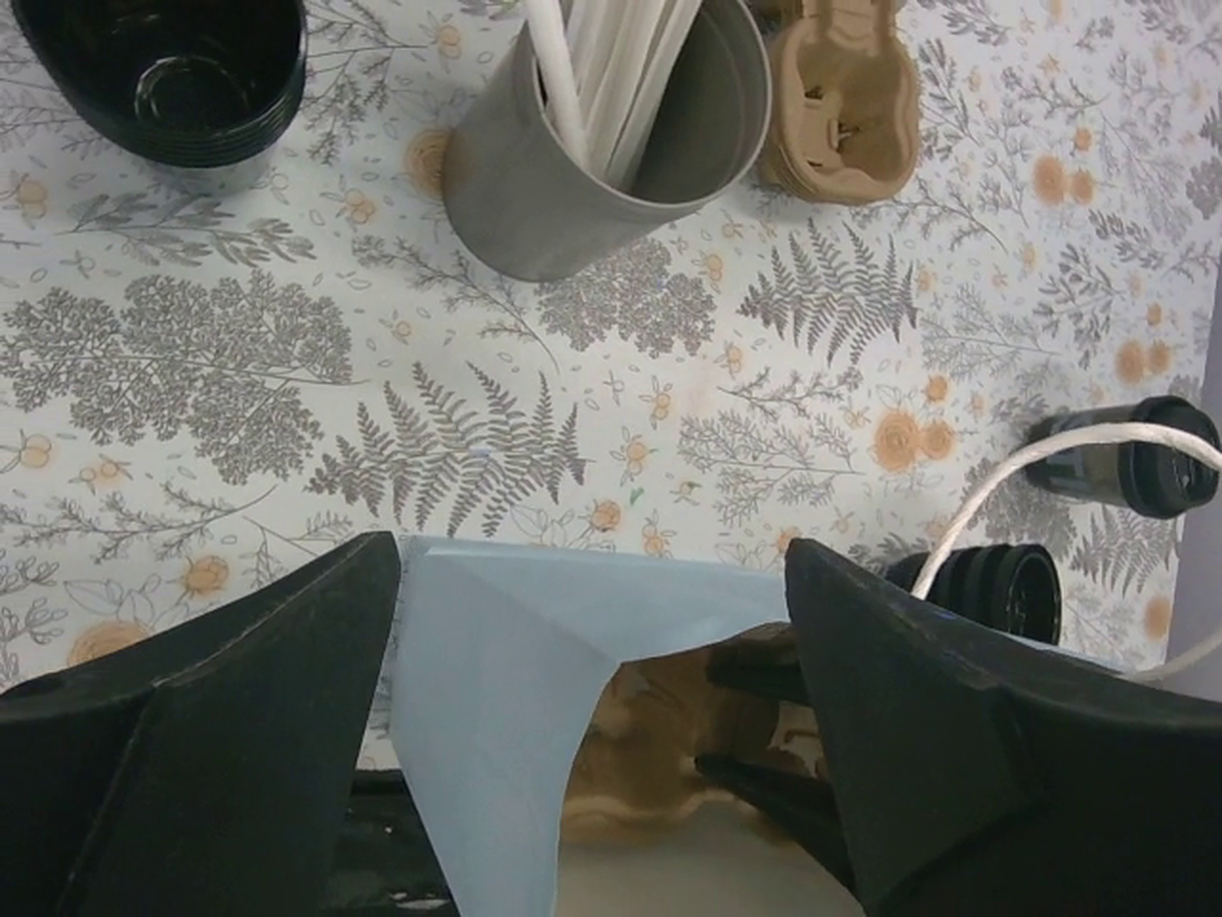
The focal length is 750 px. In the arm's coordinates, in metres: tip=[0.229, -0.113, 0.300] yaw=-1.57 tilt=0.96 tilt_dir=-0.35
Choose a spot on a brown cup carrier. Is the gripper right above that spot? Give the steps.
Brown cup carrier: at (842, 144)
Going straight down, the gripper lands at: (366, 497)
Error right in the picture ≈ 0.297 m
Error up in the picture ≈ 0.231 m
Picture right, in the arm's axes = (cos(yaw), sin(yaw)) = (cos(-1.57), sin(-1.57)) = (0.001, -1.000)
Picture up, in the arm's axes = (-sin(yaw), cos(yaw)) = (1.000, 0.001)
Move = error right × picture right + error up × picture up = 0.297 × (0.001, -1.000) + 0.231 × (1.000, 0.001) = (0.231, -0.297) m
New position = tip + move = (0.229, -0.113) + (0.231, -0.297) = (0.460, -0.410) m
Length of the move = √(0.231² + (-0.297)²) = 0.376 m
Lined up (within 0.02 m)? 0.376 ≥ 0.02, so no
